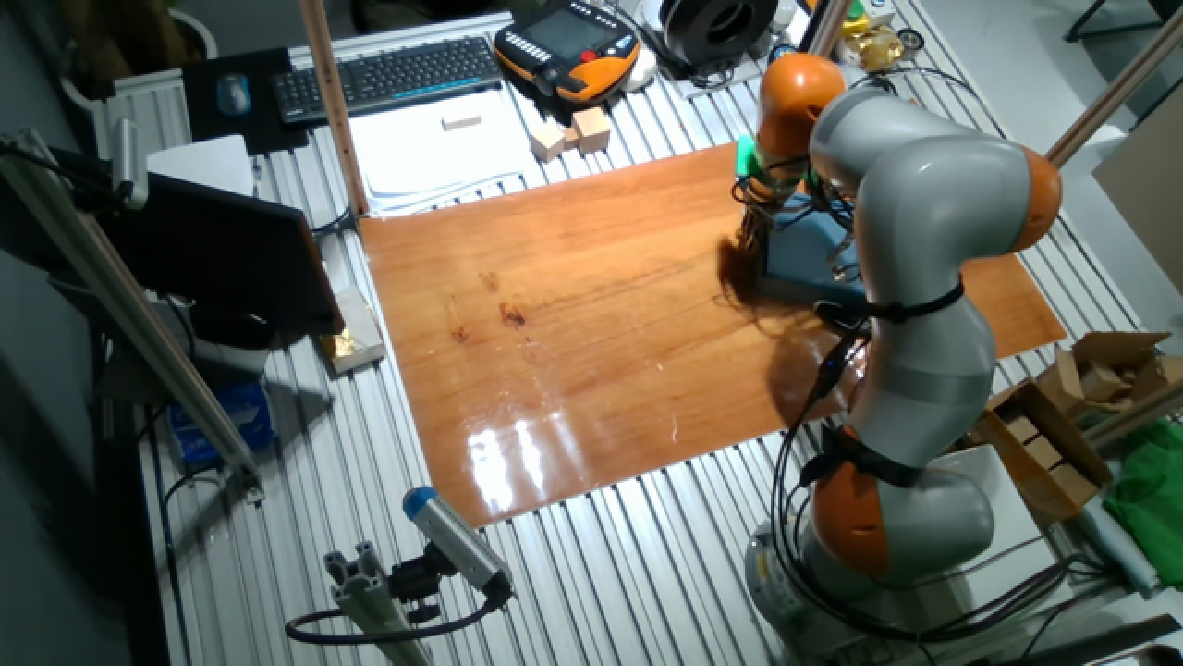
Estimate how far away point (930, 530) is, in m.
0.953
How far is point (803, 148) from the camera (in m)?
1.247
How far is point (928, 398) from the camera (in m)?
0.917
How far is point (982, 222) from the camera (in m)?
0.851
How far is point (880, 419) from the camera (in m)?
0.948
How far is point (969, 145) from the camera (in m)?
0.876
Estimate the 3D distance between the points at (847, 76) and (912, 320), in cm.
47.4
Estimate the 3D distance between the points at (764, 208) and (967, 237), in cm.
59.0
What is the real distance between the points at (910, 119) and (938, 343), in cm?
28.1
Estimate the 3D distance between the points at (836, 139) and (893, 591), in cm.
54.7
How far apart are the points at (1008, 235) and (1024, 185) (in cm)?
5.2
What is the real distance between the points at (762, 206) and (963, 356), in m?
0.590
